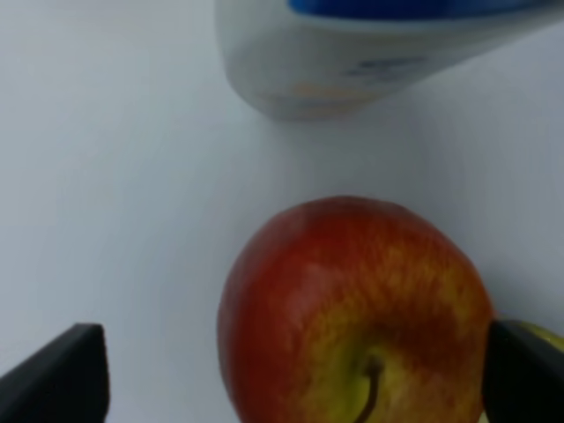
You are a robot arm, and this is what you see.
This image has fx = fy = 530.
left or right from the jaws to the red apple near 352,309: Right.
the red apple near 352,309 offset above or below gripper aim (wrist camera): 0.005 meters up.
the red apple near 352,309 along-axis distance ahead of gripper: 0.009 meters.
